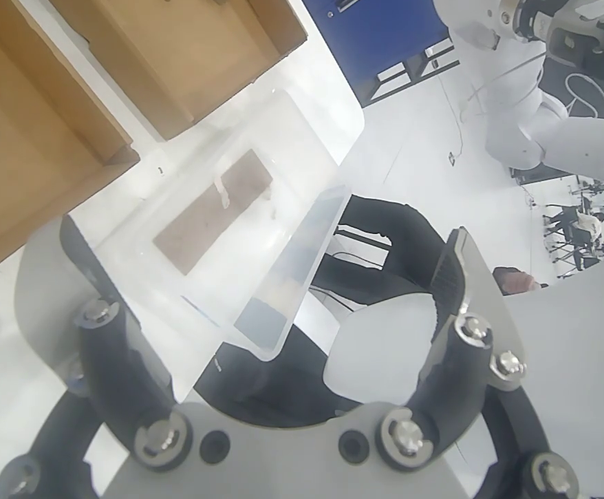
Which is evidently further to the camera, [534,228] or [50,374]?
[534,228]

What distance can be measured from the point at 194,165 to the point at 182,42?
18.0 cm

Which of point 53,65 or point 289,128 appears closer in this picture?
point 53,65

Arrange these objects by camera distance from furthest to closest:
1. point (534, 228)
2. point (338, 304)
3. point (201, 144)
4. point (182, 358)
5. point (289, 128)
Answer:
1. point (534, 228)
2. point (338, 304)
3. point (289, 128)
4. point (201, 144)
5. point (182, 358)

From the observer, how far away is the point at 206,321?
1.391 ft

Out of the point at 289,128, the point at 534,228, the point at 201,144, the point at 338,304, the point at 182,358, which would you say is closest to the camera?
the point at 182,358

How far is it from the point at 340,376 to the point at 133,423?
456 mm

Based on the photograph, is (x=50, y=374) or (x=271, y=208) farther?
(x=271, y=208)

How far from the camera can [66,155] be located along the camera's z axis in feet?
1.05

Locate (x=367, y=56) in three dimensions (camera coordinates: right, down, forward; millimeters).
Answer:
(259, -761, 1240)

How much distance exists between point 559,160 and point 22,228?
68.6cm

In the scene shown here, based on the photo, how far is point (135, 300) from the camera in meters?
0.36

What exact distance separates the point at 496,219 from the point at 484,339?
4.58 meters

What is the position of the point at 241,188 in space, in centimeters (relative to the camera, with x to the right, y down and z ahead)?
(-9.1, -9.0, 48.4)

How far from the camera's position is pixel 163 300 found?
38.7 centimetres

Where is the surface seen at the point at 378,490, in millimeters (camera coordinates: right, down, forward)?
(12, 38, 54)

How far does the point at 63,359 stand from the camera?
7.6 centimetres

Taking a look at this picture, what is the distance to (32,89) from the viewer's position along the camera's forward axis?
29.9 centimetres

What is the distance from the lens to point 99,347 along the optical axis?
7.2cm

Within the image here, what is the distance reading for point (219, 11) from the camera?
0.48 metres

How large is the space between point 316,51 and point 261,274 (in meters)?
0.49

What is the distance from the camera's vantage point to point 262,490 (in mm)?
53

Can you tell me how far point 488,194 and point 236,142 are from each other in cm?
419.7
